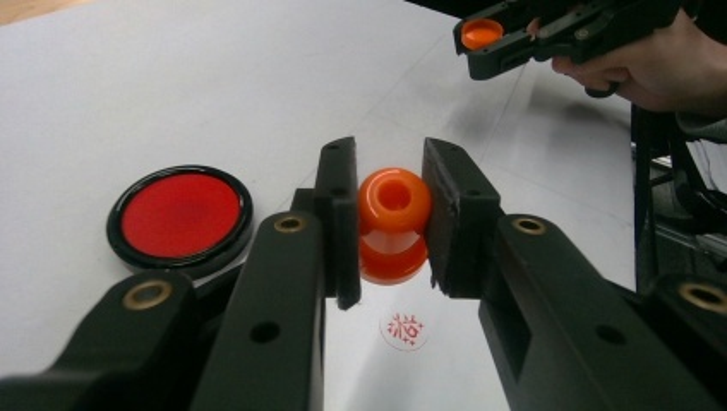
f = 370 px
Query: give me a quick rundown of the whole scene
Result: A black two-finger gripper is over a white surface with a small glossy orange object between its fingers, and there's a red stamped mark on the surface just below. A round red pad in a black case sits to the left. At the upper right, a person's hand is on another black device with an orange piece on it.
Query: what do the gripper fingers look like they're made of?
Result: They look like black plastic with brass-colored metal fittings at the joints.
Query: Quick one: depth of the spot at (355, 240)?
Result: 8.2cm
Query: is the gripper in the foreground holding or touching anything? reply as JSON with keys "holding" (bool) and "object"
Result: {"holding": true, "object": "small glossy orange object with a round top"}
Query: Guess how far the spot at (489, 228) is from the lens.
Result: 8.3cm
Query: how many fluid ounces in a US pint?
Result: There are 16 US fluid ounces in a US pint.
